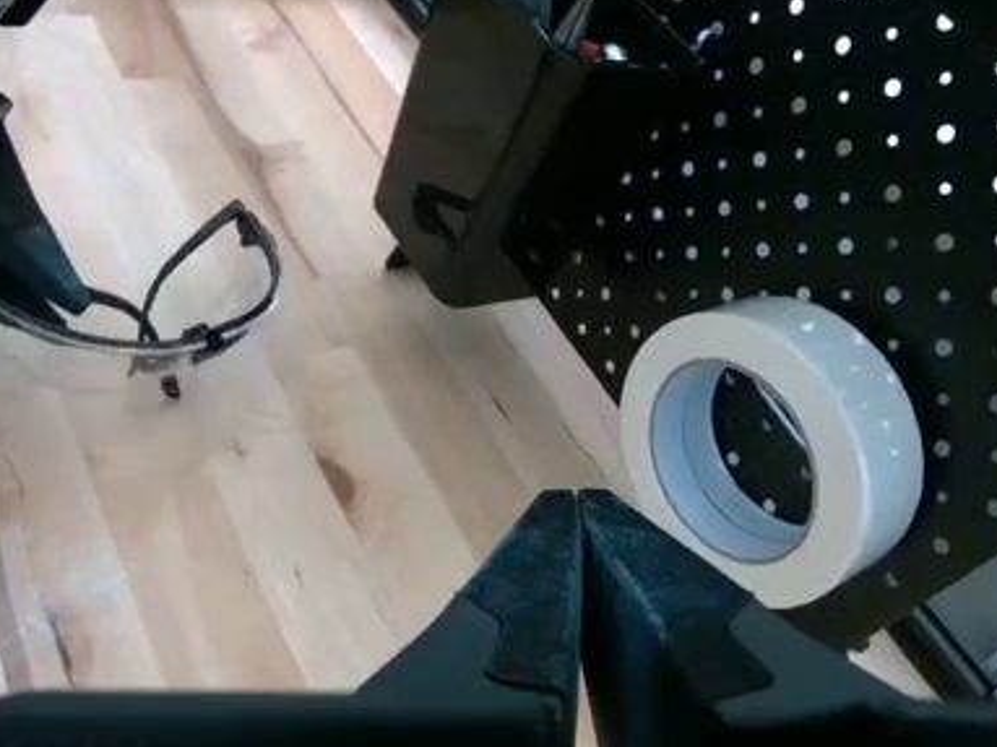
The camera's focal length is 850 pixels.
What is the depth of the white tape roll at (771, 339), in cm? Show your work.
Physical size ≈ 11.6 cm
Edge pixels: (647, 343), (903, 535)
Size in the image = √((903 − 647)² + (535 − 343)²) = 320 px
Depth = focal length × physical size ÷ size in the image = 850 × 11.6 ÷ 320 = 30.8 cm
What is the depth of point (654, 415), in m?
0.347
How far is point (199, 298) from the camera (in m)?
0.397
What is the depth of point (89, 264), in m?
0.389
